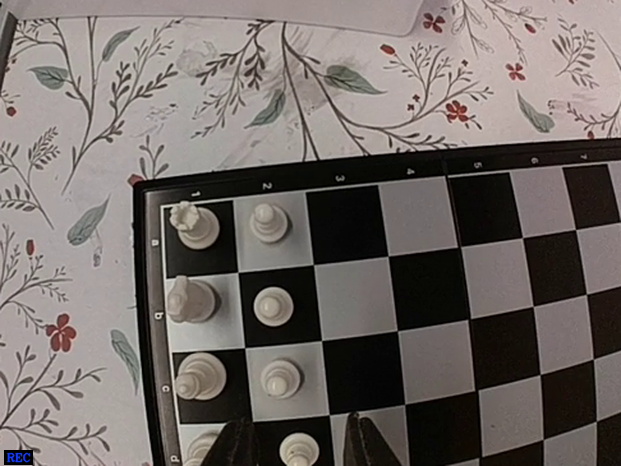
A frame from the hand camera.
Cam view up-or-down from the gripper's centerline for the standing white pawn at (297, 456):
down
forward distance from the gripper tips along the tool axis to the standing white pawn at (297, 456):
0.030 m
